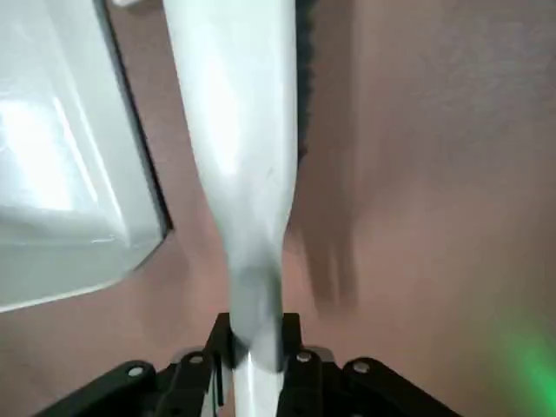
[request] Pixel (x=226, y=172) and pixel (x=71, y=255): which one is nearer to the camera?
1) pixel (x=71, y=255) 2) pixel (x=226, y=172)
[reply] 2) pixel (x=226, y=172)
[request] between pixel (x=390, y=402) and pixel (x=45, y=212) which is further from camera
1) pixel (x=390, y=402) 2) pixel (x=45, y=212)
[reply] 2) pixel (x=45, y=212)
[request] Does pixel (x=240, y=312) appear closer to the camera than pixel (x=109, y=344) in this picture?
1) No 2) Yes
[reply] 2) Yes
[request] What is the true 3D distance from pixel (x=470, y=341) to pixel (x=390, y=402)?
1) 4.7 centimetres 2) 9.9 centimetres 3) 44.1 centimetres 4) 20.9 centimetres
[reply] 4) 20.9 centimetres
[request] Find the distance between pixel (x=470, y=341) and the camera.
1) 51.4 centimetres 2) 12.4 centimetres 3) 25.2 centimetres
[reply] 3) 25.2 centimetres
[request] Pixel (x=45, y=212) is how far from pixel (x=71, y=255)?
1) 2.7 centimetres 2) 4.7 centimetres 3) 0.9 centimetres 4) 1.6 centimetres
[reply] 1) 2.7 centimetres
